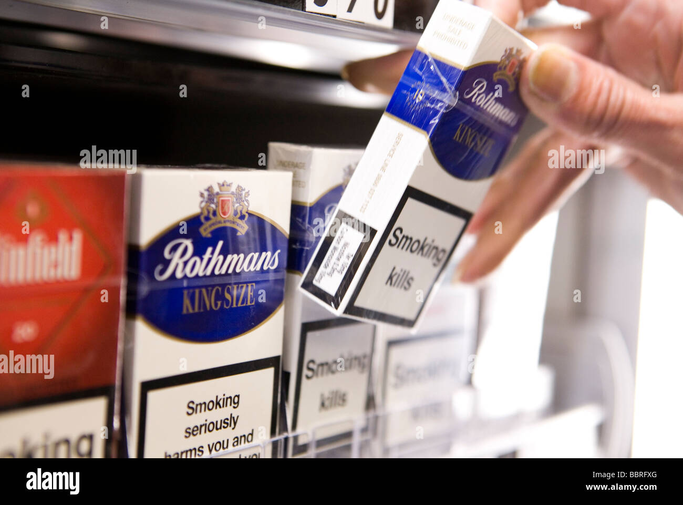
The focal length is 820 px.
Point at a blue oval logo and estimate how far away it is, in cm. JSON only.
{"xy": [212, 272], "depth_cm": 22.2}
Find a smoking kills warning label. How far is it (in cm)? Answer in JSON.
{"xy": [409, 259], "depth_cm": 23.9}
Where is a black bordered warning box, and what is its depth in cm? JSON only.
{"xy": [209, 409], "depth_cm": 22.7}
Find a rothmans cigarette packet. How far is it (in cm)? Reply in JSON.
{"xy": [309, 325], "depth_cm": 24.8}
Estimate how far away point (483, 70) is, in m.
0.228
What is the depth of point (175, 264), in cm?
21.6
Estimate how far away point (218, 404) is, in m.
0.228
